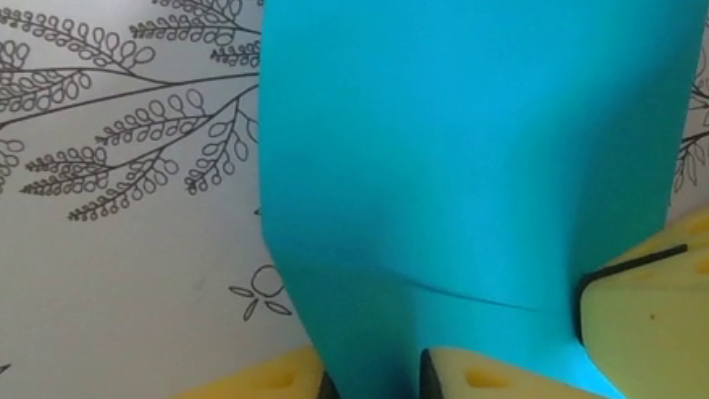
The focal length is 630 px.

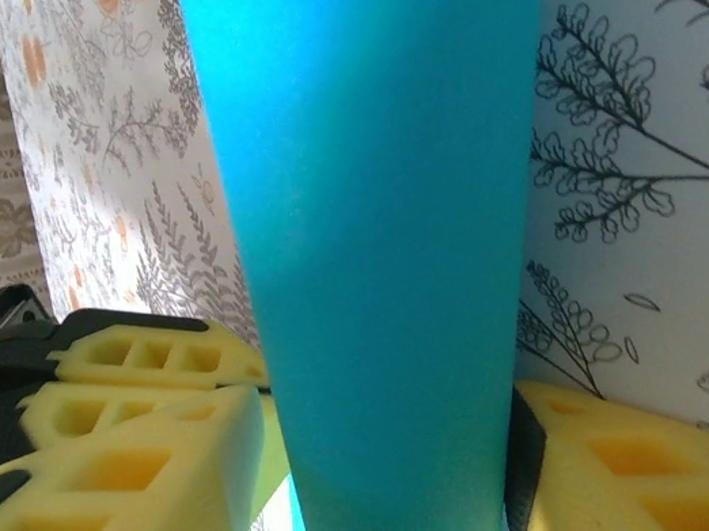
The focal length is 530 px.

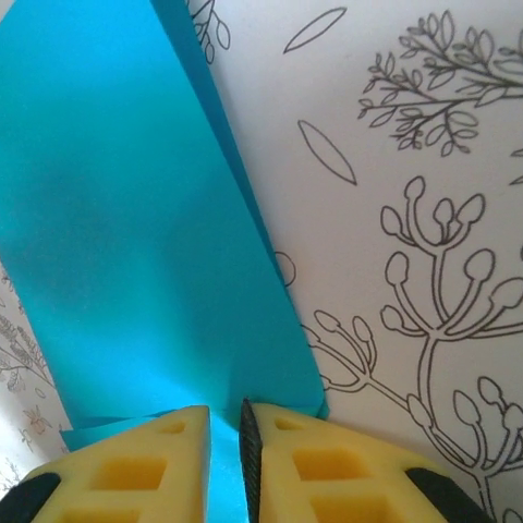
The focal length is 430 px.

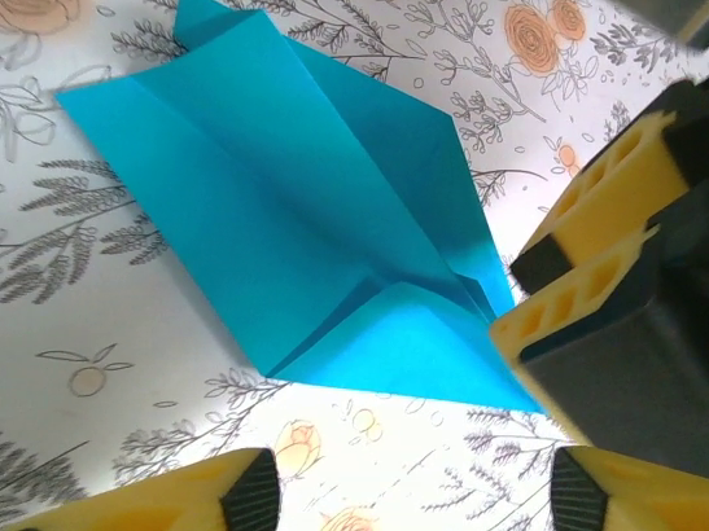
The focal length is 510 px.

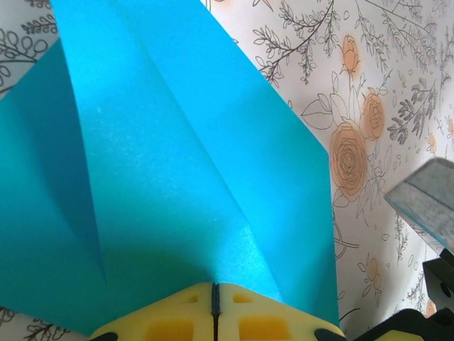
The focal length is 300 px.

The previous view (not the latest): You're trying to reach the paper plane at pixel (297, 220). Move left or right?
left
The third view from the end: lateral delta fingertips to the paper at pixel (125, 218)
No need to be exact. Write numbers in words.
one inch left
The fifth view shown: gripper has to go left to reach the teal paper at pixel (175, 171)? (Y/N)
Y
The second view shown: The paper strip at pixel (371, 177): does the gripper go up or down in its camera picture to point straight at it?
up
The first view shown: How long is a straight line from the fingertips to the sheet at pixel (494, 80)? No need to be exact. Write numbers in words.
two inches
